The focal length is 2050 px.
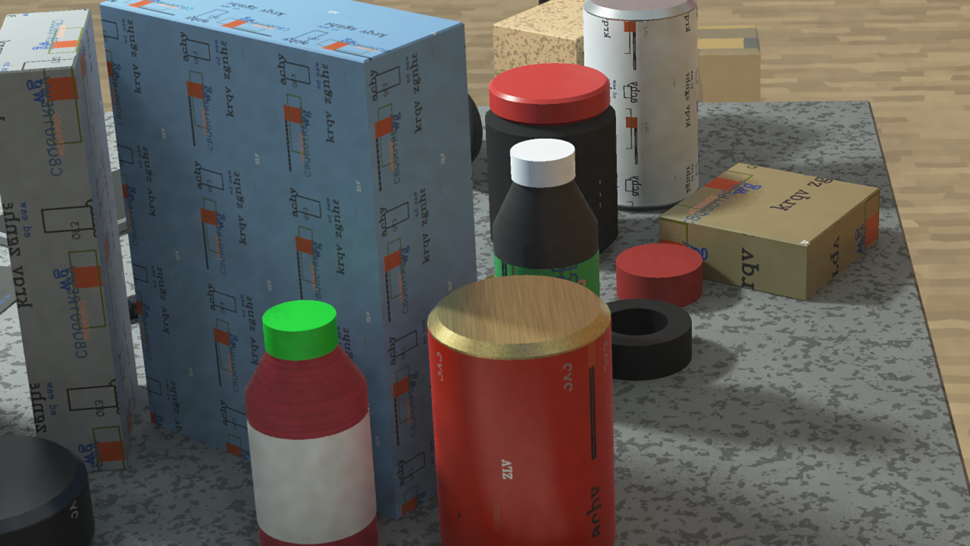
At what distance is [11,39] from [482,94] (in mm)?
3120

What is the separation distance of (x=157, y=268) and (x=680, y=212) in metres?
0.31

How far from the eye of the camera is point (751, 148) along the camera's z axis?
4.239 ft

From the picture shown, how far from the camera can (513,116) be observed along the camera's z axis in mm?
1106

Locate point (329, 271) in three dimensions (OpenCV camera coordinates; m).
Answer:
(-0.066, 0.000, 0.862)

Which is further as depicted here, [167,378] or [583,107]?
[583,107]

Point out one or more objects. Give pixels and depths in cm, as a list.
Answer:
- cap (660, 274): 107.3 cm
- box (292, 202): 86.2 cm

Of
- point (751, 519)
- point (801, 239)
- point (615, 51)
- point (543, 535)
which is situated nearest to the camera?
point (543, 535)

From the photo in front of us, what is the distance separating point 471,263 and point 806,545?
7.34 inches

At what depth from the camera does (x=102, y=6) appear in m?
0.90

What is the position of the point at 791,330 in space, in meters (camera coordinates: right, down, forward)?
(0.157, 0.029, 1.047)

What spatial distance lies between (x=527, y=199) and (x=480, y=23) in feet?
11.60

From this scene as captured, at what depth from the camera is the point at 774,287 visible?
108.5 centimetres

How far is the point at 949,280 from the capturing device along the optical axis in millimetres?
3105

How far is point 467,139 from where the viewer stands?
0.87 m

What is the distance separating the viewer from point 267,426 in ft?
2.72

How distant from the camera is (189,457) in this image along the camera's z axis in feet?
3.12

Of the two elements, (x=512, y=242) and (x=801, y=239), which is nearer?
(x=512, y=242)
